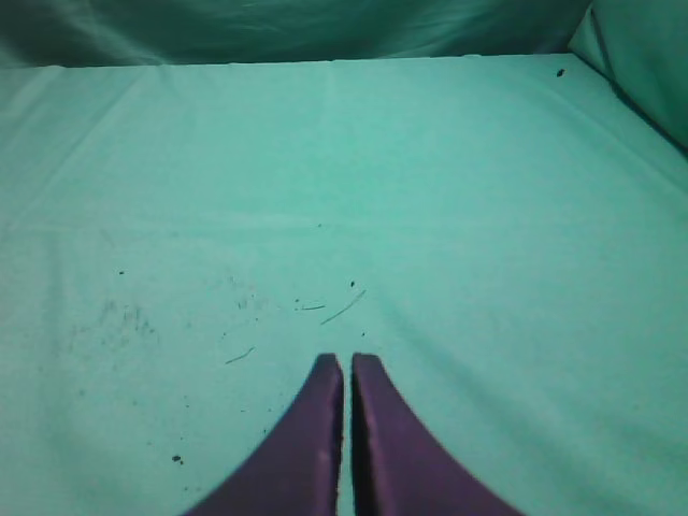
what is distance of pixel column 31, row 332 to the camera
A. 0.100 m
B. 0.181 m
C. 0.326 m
C
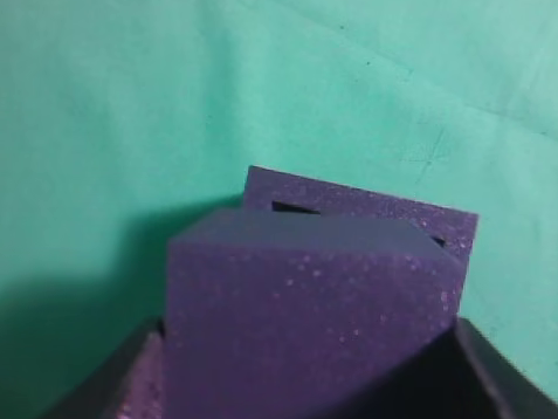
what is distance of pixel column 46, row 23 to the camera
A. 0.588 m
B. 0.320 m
B
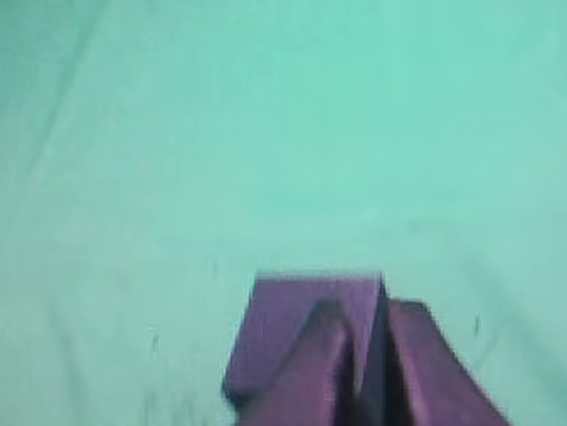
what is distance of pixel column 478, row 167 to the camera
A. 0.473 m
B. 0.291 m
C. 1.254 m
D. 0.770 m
A
